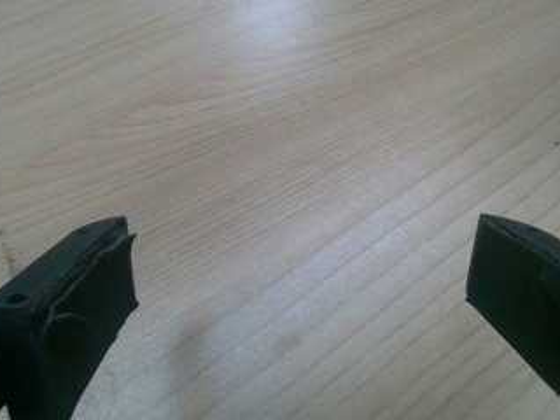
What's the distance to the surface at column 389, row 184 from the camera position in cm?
Approx. 15.8 cm.
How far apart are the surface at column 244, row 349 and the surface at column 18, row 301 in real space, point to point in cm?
Approx. 7.9 cm.
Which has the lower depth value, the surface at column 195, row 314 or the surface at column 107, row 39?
The surface at column 195, row 314.
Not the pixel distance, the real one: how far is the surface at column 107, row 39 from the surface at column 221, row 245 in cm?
Approx. 13.5 cm.
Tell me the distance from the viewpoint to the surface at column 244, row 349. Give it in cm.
Approx. 12.6 cm.
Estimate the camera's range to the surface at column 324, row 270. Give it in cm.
Approx. 14.0 cm.
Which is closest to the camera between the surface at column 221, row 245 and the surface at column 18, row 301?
The surface at column 18, row 301.
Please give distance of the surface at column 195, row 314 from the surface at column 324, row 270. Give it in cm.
Approx. 4.9 cm.
